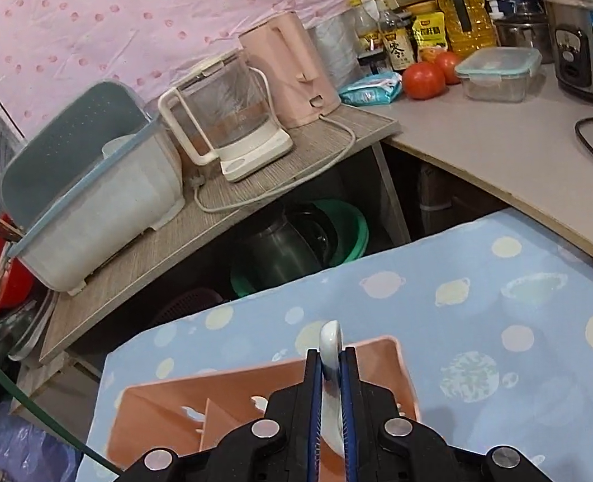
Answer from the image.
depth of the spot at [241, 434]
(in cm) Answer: roughly 7.0 centimeters
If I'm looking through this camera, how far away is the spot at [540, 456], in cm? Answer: roughly 16.8 centimeters
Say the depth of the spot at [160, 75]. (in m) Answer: roughly 0.729 meters
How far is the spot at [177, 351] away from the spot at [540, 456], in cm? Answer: roughly 44.5 centimeters
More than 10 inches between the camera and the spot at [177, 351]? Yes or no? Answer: yes
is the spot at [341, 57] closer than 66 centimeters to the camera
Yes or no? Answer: no
